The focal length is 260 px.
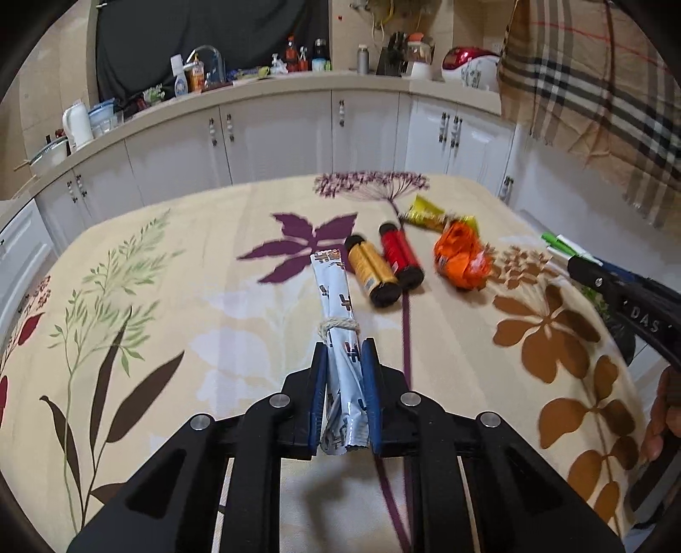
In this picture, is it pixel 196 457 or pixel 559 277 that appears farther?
pixel 559 277

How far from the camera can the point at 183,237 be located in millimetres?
257

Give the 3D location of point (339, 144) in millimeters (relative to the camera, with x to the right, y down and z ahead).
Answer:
(-19, -588, 980)

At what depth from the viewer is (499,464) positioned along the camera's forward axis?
45mm

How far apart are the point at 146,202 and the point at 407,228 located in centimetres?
113.5

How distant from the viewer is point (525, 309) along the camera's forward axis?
17.9 centimetres

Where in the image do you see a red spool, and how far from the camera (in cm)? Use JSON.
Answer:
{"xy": [400, 257], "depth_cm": 19.2}

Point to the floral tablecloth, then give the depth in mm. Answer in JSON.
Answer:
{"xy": [179, 306], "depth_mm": 183}

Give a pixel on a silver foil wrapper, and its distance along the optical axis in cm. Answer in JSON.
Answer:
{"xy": [336, 306], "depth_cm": 13.1}

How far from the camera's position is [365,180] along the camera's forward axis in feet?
1.125

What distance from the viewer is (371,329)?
0.563 feet

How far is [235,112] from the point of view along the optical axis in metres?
0.756

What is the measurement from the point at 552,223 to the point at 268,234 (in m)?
0.635

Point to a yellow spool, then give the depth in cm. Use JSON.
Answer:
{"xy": [373, 272], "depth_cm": 17.9}

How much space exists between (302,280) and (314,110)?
93.3 centimetres

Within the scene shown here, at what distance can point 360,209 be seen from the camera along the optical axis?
11.24 inches

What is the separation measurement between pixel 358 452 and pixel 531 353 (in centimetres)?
13.9

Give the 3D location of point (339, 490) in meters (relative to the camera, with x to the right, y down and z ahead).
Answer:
(-0.003, 0.102, 0.101)

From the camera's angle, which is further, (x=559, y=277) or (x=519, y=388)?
(x=559, y=277)

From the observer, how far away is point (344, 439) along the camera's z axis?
8.5 centimetres

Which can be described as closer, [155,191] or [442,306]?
[442,306]
